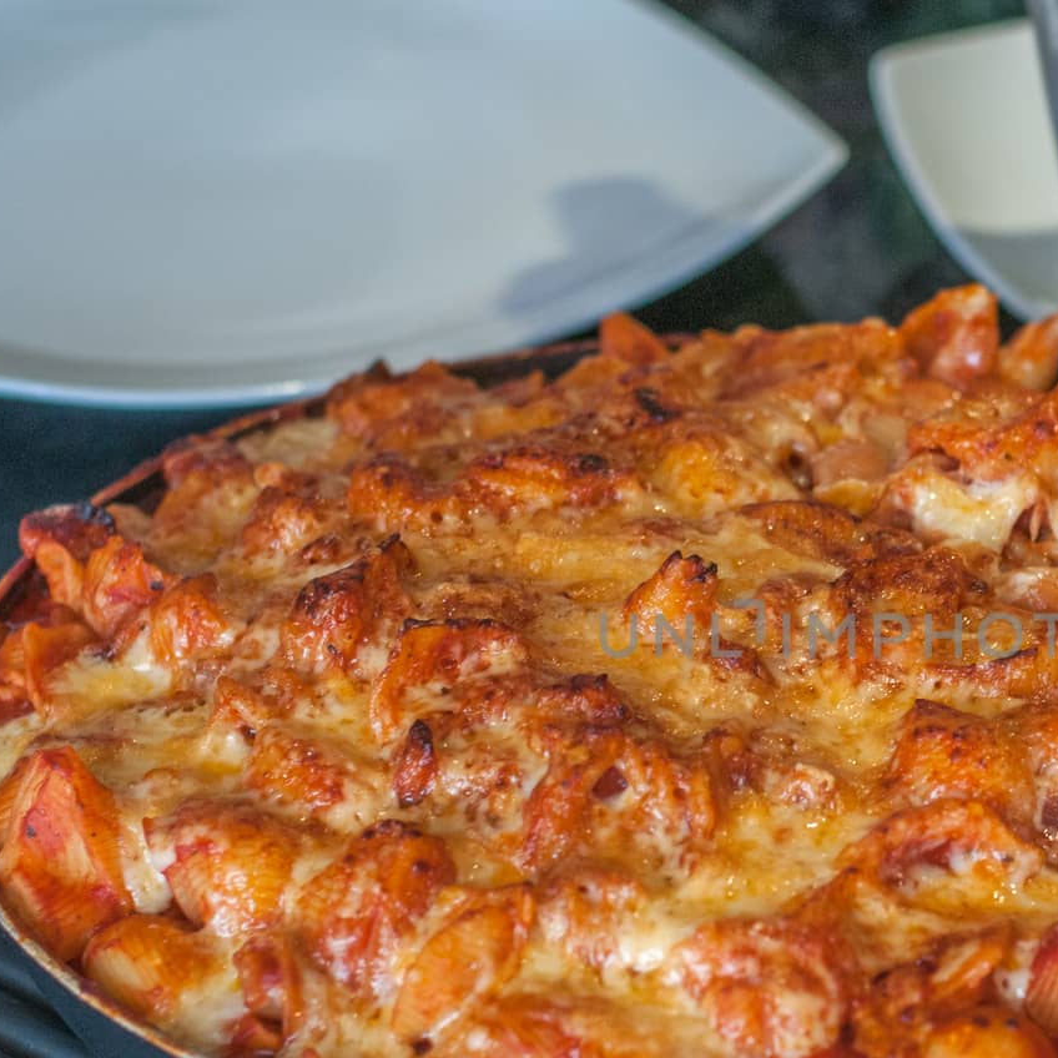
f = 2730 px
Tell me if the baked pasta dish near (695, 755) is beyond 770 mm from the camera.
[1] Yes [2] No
2
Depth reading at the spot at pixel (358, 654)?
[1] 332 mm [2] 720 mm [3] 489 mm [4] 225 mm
3
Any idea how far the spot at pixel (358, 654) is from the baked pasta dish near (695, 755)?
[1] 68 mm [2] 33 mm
1
